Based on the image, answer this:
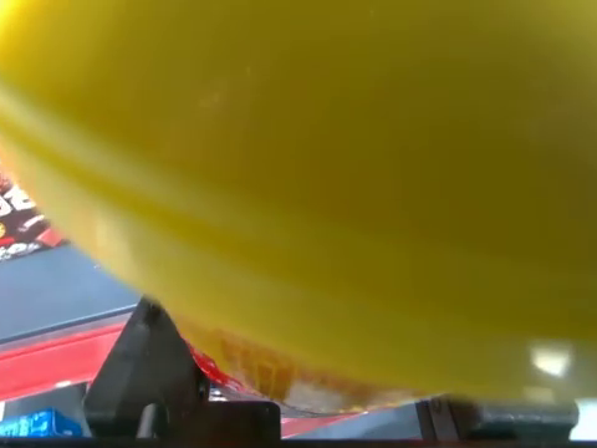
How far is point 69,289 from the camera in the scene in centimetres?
29.8

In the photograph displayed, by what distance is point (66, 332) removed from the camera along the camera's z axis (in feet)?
0.919

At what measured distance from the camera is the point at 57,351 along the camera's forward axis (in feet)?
0.917

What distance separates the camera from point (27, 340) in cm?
27.5

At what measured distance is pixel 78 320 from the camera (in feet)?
0.933

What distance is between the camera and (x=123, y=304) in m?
0.294

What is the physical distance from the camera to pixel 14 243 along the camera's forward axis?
298 mm

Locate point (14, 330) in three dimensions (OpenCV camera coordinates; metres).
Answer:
(-0.203, 0.076, 0.276)

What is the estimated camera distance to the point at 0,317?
0.923 ft

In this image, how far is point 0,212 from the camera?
0.273 m

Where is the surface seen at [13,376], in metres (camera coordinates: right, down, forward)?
(-0.205, 0.110, 0.277)
